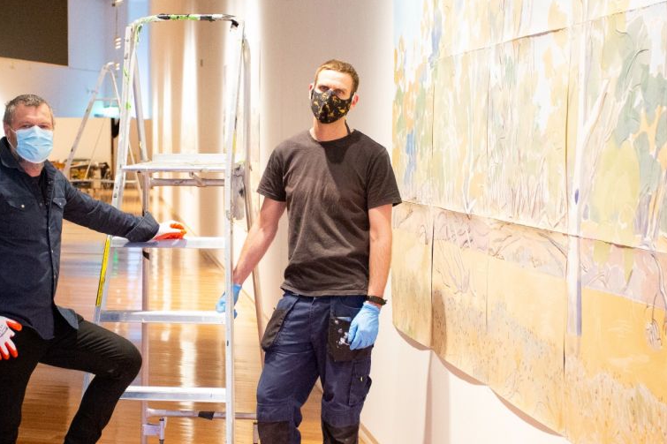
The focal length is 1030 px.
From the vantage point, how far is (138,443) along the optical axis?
515cm

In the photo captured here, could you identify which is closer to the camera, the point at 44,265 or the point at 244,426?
the point at 44,265

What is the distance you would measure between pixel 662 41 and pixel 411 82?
2011mm

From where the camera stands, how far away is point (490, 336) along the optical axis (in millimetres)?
3378

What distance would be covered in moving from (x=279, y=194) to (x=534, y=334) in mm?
1271

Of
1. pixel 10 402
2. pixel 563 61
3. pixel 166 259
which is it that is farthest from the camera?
pixel 166 259

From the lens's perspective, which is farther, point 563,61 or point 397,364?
point 397,364

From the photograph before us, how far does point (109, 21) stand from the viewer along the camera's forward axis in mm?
32545

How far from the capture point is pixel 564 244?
2.80m

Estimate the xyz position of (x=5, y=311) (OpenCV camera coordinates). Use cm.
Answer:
(-111, 30, 343)

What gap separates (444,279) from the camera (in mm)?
3836

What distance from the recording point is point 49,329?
352cm

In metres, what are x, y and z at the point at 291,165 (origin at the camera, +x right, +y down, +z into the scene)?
(-0.16, -0.21, 3.87)

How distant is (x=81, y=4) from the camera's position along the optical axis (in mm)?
31200

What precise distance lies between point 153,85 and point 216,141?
1395 centimetres

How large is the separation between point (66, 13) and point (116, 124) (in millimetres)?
18666

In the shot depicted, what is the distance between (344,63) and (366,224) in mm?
602

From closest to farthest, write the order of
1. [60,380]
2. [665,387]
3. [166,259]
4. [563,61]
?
[665,387], [563,61], [60,380], [166,259]

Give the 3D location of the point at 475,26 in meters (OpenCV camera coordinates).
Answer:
(0.48, -0.66, 3.52)

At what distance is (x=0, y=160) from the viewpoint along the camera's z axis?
3489mm

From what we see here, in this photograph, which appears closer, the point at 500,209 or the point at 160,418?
the point at 500,209

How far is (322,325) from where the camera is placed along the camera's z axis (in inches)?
149

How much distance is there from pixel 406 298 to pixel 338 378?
0.72m
